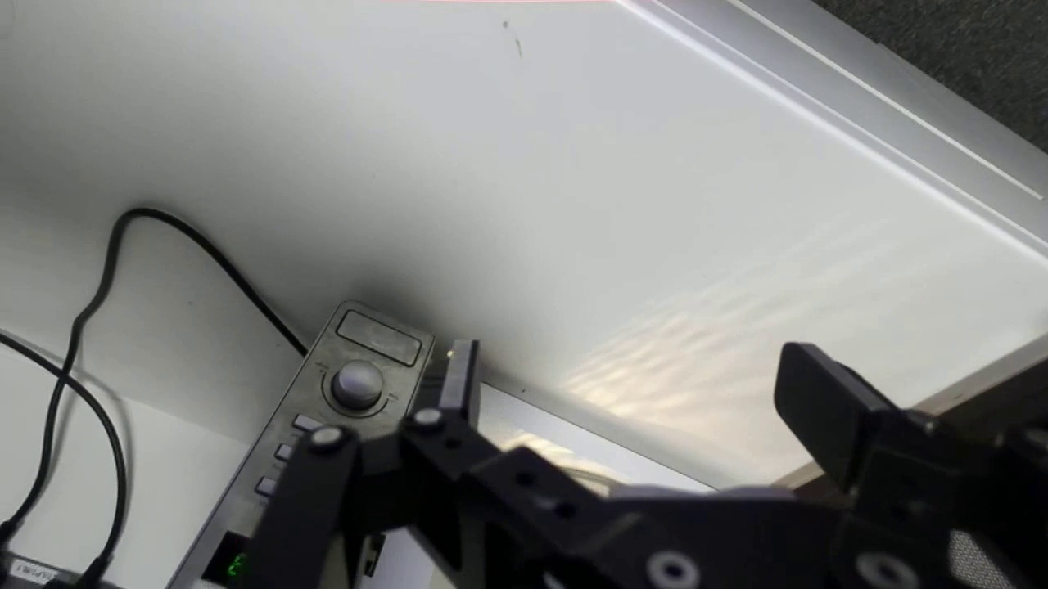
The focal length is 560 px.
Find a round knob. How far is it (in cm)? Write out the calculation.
Position in the image: (358, 377)
Endpoints: (340, 403), (376, 367)
Apparent span = sqrt((376 - 340)^2 + (403 - 367)^2) = 51 px
True span: about 3.2 cm
Distance = focal length * true span / apparent span = 560 * 3.2 / 51 = 35.1 cm
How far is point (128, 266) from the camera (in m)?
0.465
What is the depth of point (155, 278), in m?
0.469
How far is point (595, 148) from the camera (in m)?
0.335
